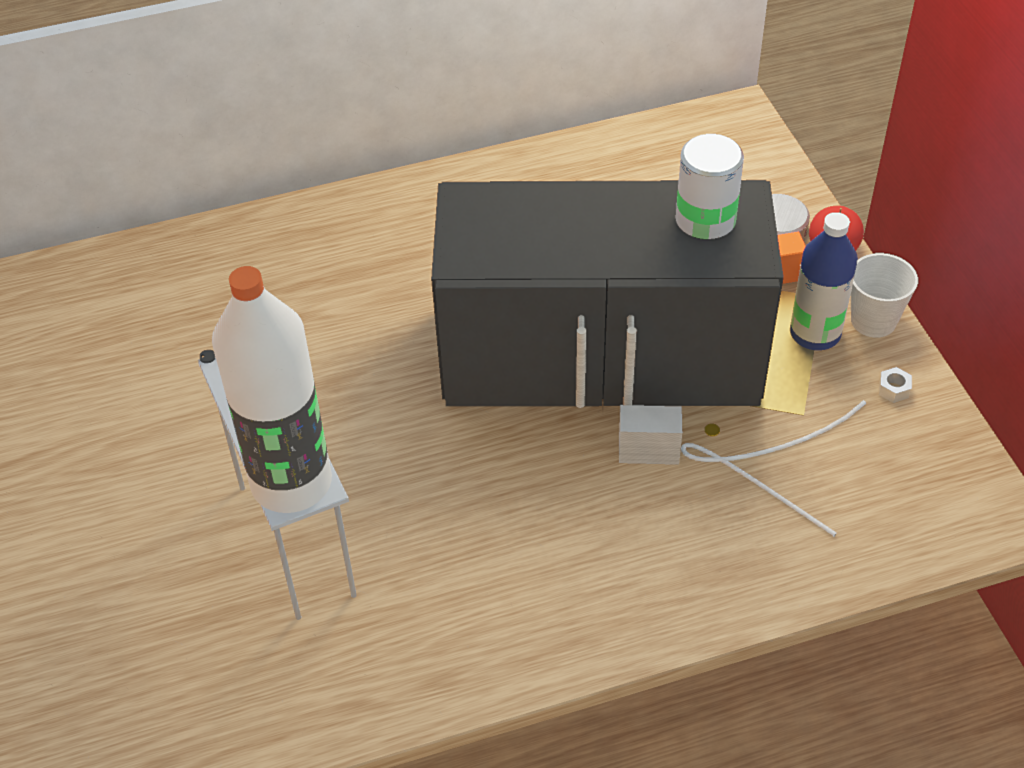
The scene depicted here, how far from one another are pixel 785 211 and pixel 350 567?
839 mm

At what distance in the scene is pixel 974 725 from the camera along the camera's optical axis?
2507mm

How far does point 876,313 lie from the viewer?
6.503 feet

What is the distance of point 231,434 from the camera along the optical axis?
65.32 inches

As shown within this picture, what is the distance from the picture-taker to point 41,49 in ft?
6.46

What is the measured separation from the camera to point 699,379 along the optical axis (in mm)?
1913

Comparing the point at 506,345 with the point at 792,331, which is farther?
the point at 792,331

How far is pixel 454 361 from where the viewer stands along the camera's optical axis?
189.4 cm

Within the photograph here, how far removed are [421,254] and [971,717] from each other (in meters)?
1.22

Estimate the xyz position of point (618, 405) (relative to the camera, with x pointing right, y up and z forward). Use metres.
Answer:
(0.138, -0.028, 1.955)

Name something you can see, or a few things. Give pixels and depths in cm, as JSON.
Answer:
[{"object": "nut", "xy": [897, 379], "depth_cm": 196.9}, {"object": "can", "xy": [709, 186], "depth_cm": 176.3}]

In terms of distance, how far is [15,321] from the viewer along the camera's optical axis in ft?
6.84

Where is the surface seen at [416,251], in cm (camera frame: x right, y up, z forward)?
(-13.7, 19.0, 215.5)

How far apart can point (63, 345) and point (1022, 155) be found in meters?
1.39

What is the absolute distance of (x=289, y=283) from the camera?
212.0 centimetres

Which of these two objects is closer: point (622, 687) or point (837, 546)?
point (622, 687)

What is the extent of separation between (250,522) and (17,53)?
691 millimetres
